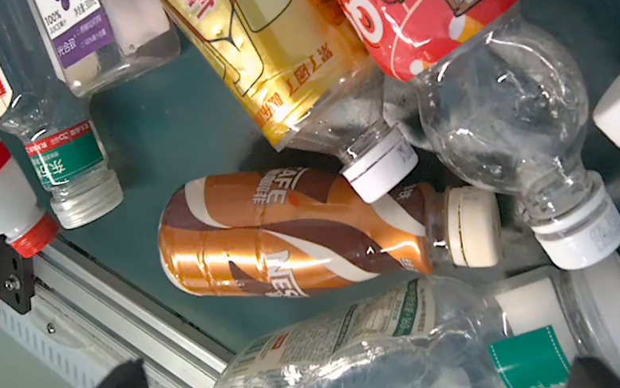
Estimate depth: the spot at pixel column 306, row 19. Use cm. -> Maybe 20.3 cm.
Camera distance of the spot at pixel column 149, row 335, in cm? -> 43.3 cm, roughly.
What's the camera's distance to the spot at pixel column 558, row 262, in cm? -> I'd estimate 20.2 cm.
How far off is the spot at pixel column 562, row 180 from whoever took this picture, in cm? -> Approximately 19.2 cm.
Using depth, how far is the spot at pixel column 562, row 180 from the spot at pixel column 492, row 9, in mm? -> approx 65 mm
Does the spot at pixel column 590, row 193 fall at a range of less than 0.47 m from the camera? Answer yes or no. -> Yes
